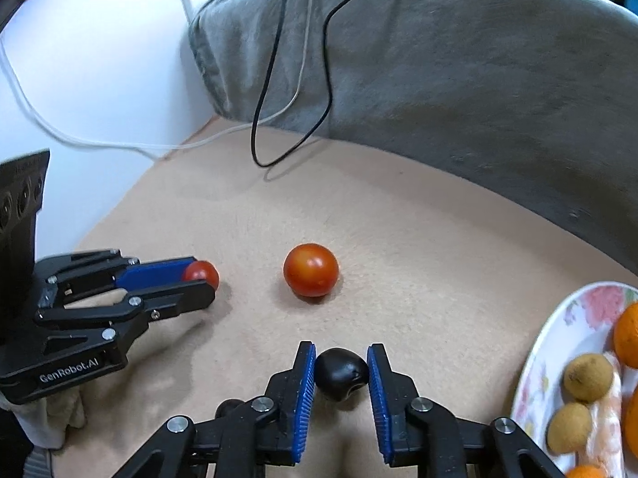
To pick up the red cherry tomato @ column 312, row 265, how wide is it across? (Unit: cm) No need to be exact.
Around 3 centimetres across.
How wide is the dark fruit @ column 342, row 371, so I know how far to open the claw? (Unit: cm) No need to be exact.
Probably around 2 centimetres.
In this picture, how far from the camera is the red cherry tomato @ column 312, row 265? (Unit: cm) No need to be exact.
The depth is 15 centimetres.
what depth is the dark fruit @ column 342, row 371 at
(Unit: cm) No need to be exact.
It's roughly 11 centimetres from the lens.
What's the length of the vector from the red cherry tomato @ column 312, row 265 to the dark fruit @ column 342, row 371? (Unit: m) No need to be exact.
About 0.06 metres.
